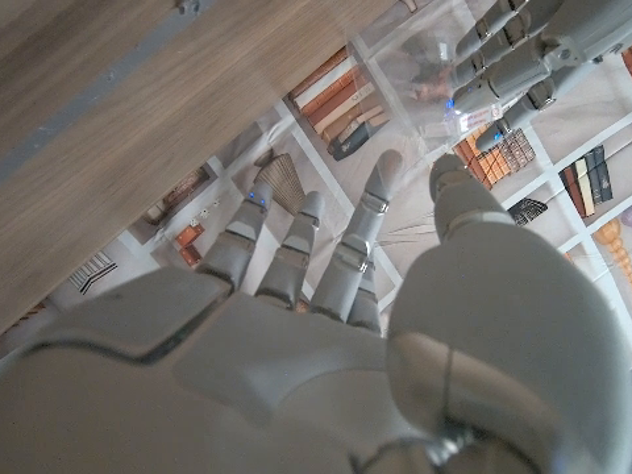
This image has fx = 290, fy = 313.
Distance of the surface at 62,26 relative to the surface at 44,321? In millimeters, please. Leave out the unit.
534
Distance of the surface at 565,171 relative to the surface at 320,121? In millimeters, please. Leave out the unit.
484
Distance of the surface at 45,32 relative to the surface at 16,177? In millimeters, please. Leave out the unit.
138
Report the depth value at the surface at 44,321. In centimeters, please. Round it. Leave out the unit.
57
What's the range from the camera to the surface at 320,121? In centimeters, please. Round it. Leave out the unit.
53
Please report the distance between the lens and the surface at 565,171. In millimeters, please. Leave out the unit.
515
